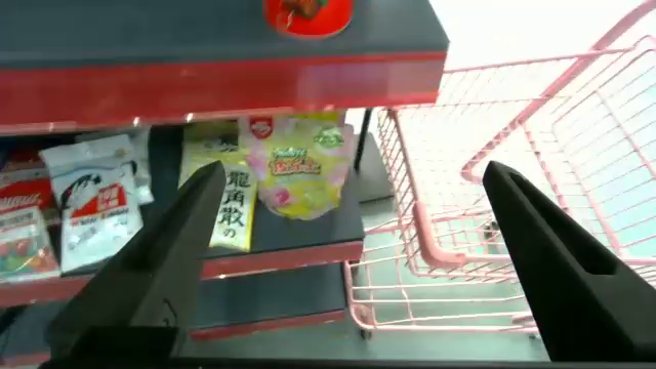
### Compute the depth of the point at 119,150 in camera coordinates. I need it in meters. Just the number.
0.613

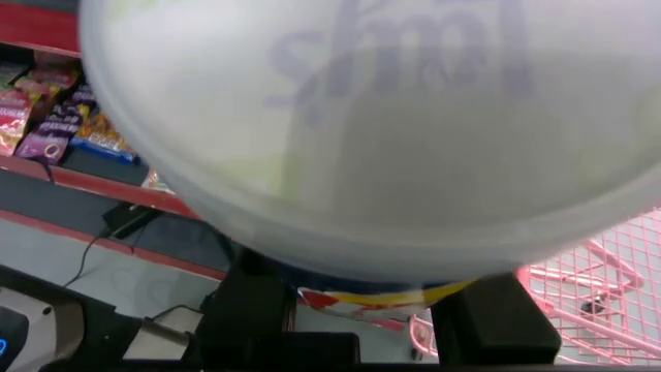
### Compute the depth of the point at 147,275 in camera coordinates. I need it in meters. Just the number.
1.133

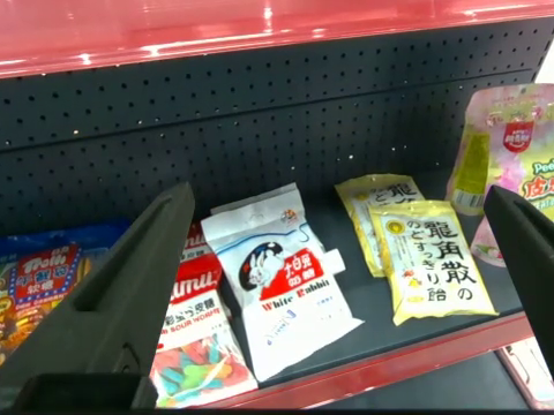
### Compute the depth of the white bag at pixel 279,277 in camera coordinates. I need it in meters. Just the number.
0.471

